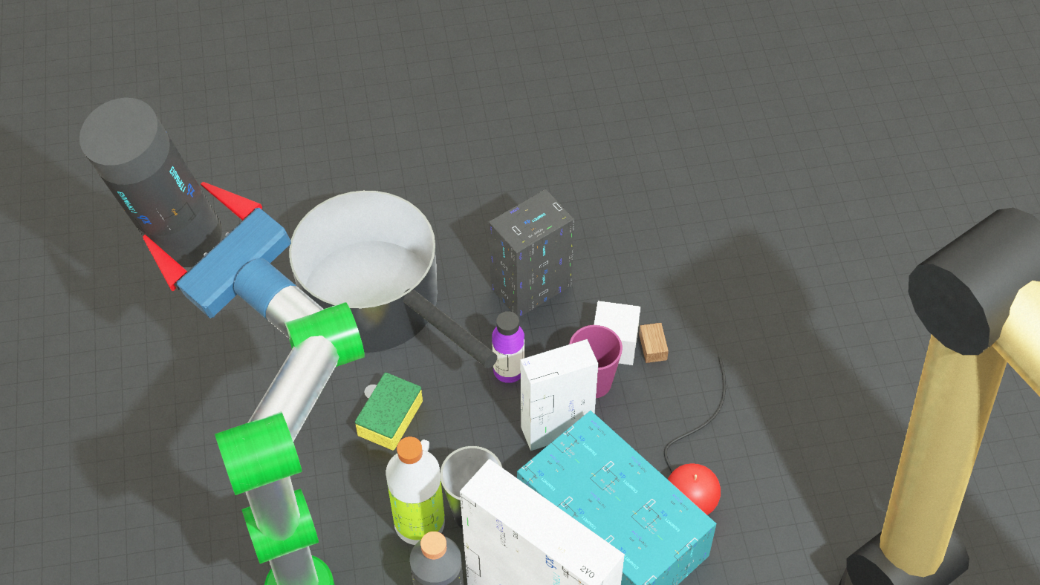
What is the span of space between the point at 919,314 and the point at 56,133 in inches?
57.48

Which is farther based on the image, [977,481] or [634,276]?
[634,276]

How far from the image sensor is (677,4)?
8.160 feet

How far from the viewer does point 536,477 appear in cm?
188.6

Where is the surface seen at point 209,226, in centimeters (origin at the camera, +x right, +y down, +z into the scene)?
(-37.2, -7.9, 180.5)

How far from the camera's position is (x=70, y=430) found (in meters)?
2.04

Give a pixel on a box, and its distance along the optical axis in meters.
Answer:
(622,502), 1.866 meters

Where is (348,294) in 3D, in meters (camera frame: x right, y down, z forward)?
(-0.246, 0.003, 2.156)

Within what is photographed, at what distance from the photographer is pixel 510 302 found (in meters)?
2.12

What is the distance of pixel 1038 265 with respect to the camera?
1.34 metres

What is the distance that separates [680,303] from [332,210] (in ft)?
1.68

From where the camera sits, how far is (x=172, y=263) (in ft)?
5.70

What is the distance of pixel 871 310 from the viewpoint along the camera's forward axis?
2.14 meters

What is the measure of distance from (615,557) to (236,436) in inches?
16.91

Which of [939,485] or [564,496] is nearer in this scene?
[939,485]

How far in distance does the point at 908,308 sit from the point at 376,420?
76.9 centimetres

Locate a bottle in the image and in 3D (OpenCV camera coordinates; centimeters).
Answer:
[508, 347], at (-1.5, 7.3, 200.4)

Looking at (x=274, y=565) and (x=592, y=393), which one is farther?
(x=592, y=393)

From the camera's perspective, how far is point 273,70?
2407 millimetres
